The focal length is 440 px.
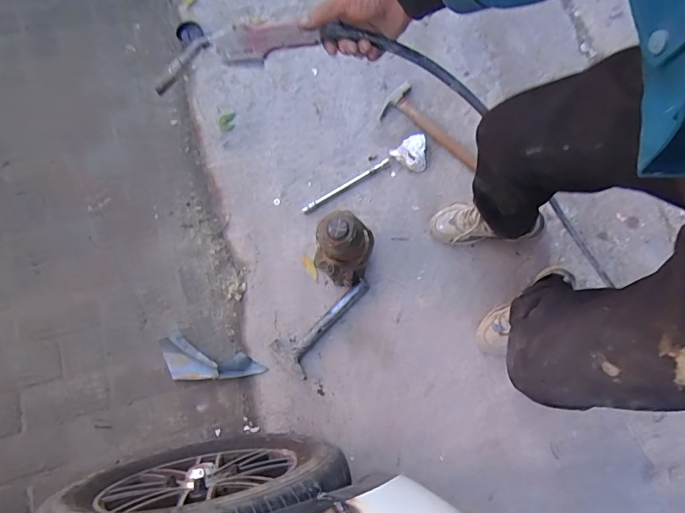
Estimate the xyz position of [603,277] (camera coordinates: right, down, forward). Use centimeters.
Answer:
(63.5, 5.2, 105.8)

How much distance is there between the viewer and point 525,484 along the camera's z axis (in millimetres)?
990

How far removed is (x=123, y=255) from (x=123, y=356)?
0.836ft

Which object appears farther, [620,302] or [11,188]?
[11,188]

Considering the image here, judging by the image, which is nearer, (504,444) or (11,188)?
(504,444)

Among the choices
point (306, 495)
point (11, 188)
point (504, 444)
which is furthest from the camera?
point (11, 188)

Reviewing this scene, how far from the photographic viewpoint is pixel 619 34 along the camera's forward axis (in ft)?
4.210

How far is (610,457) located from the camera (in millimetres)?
997

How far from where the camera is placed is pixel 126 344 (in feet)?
3.589

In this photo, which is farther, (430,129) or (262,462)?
(430,129)

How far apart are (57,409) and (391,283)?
0.858 meters

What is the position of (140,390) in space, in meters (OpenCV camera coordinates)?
(-0.494, 0.326, 1.069)

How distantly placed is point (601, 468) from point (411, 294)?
1.881ft

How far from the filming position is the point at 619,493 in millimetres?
976

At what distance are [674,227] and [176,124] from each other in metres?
1.377

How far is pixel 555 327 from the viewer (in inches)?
22.66

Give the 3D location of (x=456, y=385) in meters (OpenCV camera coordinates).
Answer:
(0.275, 0.312, 1.054)

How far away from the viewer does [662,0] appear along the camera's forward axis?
28.5cm

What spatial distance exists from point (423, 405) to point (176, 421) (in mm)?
598

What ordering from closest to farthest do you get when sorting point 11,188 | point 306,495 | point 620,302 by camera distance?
point 620,302 → point 306,495 → point 11,188

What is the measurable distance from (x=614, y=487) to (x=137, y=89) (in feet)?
5.211

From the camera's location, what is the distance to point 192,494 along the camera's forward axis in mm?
747

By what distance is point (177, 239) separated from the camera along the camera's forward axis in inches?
45.71
